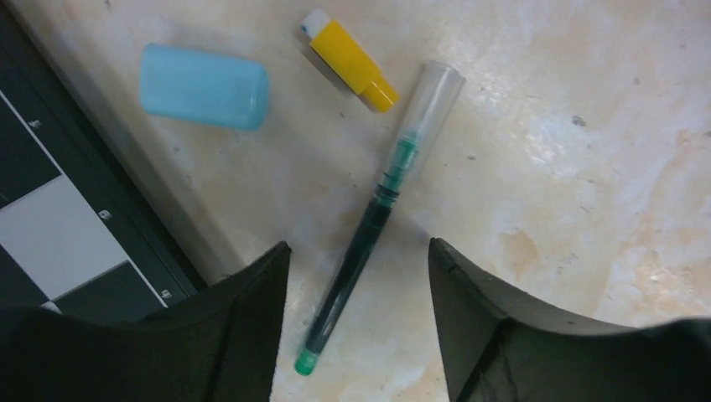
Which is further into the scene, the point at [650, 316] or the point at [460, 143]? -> the point at [650, 316]
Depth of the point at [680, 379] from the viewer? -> 1.4 inches
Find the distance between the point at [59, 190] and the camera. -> 4.9 inches
